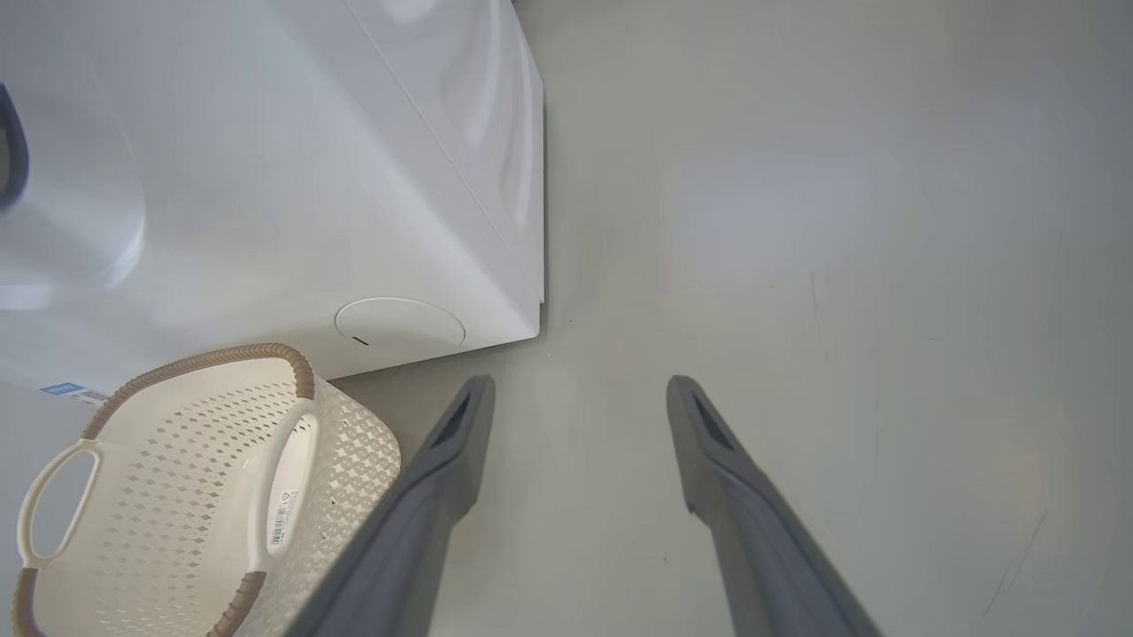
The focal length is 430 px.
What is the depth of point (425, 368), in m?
0.454
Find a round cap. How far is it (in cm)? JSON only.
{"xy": [400, 323], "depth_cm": 36.7}
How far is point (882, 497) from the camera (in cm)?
27.8
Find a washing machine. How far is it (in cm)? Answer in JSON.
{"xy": [265, 177], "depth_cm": 23.0}
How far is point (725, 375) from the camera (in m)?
0.348
